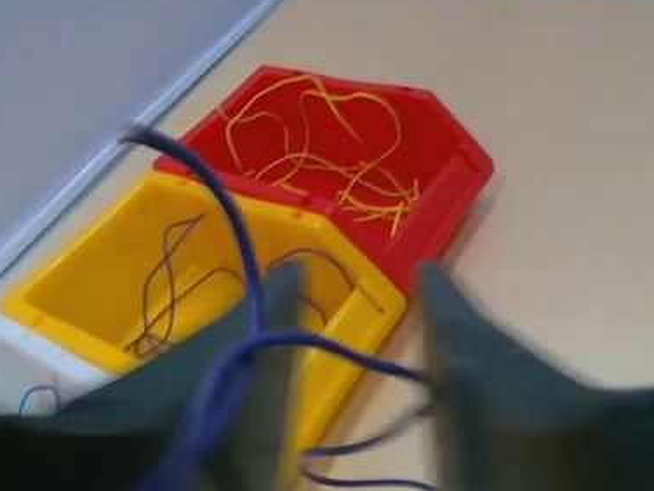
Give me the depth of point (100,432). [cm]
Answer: Maybe 6.6 cm.
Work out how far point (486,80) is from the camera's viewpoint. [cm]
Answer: Somewhere near 54.5 cm.
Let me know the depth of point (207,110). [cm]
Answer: About 62.0 cm.
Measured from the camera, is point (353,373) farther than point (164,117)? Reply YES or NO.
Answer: NO.
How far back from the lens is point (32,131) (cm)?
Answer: 56.2 cm from the camera.
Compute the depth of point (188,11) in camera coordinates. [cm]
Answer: The depth is 67.8 cm.
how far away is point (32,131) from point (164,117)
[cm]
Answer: Somewhere around 11.9 cm.
